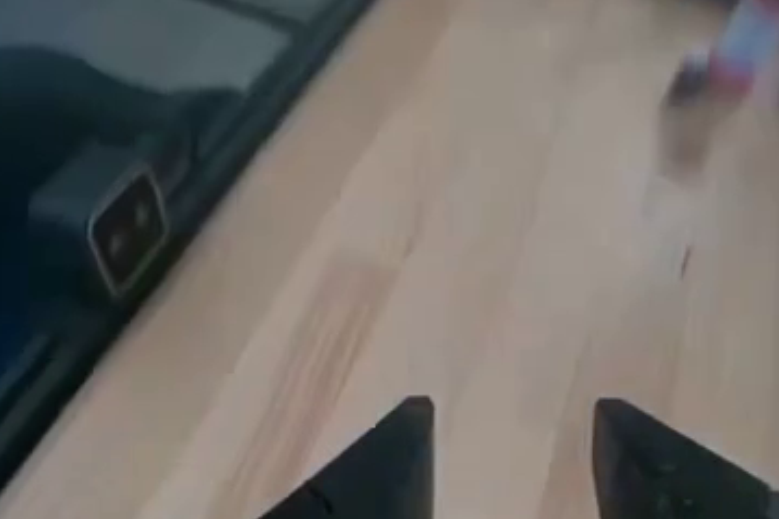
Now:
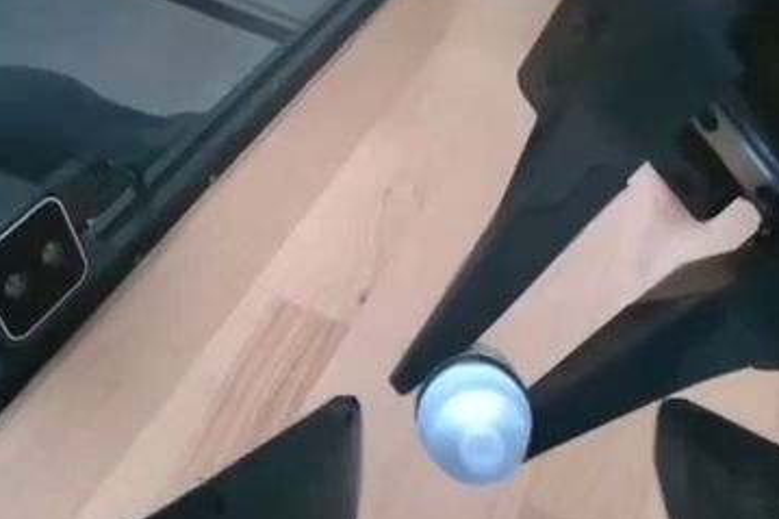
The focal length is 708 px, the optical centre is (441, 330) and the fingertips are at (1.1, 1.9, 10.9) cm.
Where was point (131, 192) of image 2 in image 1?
[187, 164]
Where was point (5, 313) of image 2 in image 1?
[108, 269]
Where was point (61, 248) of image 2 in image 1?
[148, 212]
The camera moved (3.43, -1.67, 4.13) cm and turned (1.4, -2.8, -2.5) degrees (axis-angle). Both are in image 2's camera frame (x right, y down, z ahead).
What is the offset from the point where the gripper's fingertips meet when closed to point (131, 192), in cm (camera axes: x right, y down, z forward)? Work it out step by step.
In image 1: (187, 164)
Lens distortion: small
Without the rotation = (187, 164) rotated by (-1.4, 2.8, 2.5) degrees = (234, 175)
Shift in x = 234 - 131 = 103 px
Pixels from centre = 234 - 441 = -207 px
Depth = (focal length * move right - pixels from centre * move ahead) / shift = (708 * 3.43 - (-207) * 4.13) / 103 = (2428.44 - (-854.91)) / 103 = 3283.35 / 103 = 31.9 cm
Right of the camera = (x - centre x) * depth / focal length = (131 - 441) * 31.9 / 708 = -14.0 cm
Down from the camera = (y - centre y) * depth / focal length = (192 - 330) * 31.9 / 708 = -6.2 cm
Offset = (right, down, depth) - fingertips = (-14.0, -6.2, 31.9) - (1.1, 1.9, 10.9) = (-15.1, -8.1, 21.0) cm
Would closing now pinch that exact spot? no
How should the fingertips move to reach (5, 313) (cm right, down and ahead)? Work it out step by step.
In image 1: (108, 269)
Lens distortion: small
Without the rotation = (108, 269) rotated by (-1.4, 2.8, 2.5) degrees = (152, 274)
Shift in x = 152 - 5 = 147 px
Pixels from centre = 152 - 441 = -289 px
Depth = (focal length * move right - pixels from centre * move ahead) / shift = (708 * 3.43 - (-289) * 4.13) / 147 = (2428.44 - (-1193.57)) / 147 = 3622.01 / 147 = 24.6 cm
Right of the camera: about -15.3 cm
Down from the camera: about -0.6 cm
Offset = (right, down, depth) - fingertips = (-15.3, -0.6, 24.6) - (1.1, 1.9, 10.9) = (-16.4, -2.5, 13.7) cm
Would closing now pinch that exact spot? no
